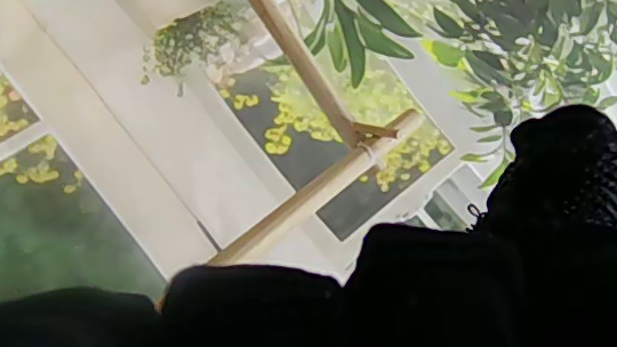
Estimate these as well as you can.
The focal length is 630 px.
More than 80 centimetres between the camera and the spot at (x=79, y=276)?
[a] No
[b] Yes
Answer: a
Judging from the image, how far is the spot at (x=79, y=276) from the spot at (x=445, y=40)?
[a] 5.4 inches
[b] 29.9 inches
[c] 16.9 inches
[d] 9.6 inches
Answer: c
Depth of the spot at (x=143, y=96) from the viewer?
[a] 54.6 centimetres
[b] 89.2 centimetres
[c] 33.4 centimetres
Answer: a
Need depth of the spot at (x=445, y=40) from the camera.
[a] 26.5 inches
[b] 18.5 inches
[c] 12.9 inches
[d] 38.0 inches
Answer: a
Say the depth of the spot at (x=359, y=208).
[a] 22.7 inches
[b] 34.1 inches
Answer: a
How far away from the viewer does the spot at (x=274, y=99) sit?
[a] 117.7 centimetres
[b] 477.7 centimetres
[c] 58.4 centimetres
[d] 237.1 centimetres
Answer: c
